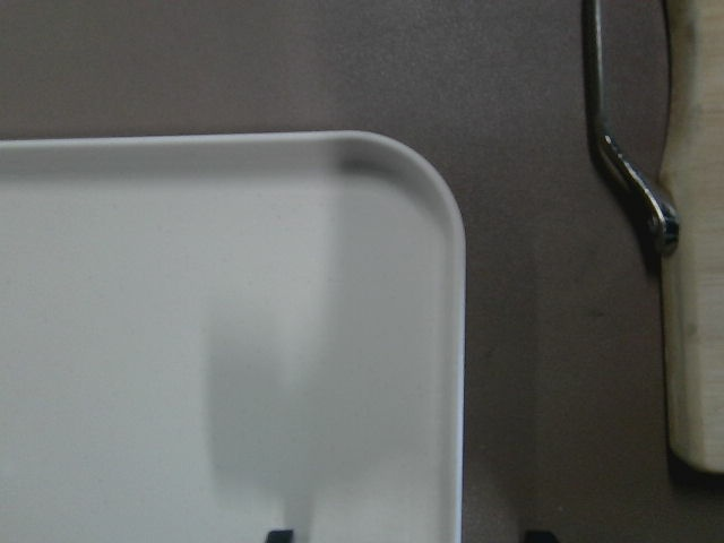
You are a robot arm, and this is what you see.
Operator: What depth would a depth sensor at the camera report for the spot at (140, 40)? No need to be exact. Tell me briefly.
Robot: The spot at (140, 40) lies at roughly 173mm from the camera.
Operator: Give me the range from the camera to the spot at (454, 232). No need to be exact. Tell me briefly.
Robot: The spot at (454, 232) lies at roughly 153mm from the camera.
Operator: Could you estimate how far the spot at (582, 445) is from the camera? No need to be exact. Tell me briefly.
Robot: The z-distance from the camera to the spot at (582, 445) is 146mm.
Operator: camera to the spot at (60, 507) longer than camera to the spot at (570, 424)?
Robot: Yes.
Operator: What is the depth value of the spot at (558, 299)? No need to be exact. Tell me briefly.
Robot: From the viewpoint of this photo, the spot at (558, 299) is 148mm away.
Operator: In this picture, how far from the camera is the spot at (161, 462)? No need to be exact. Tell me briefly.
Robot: The range from the camera to the spot at (161, 462) is 166mm.
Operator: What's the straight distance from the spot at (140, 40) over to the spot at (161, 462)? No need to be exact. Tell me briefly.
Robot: The distance separating the spot at (140, 40) and the spot at (161, 462) is roughly 138mm.
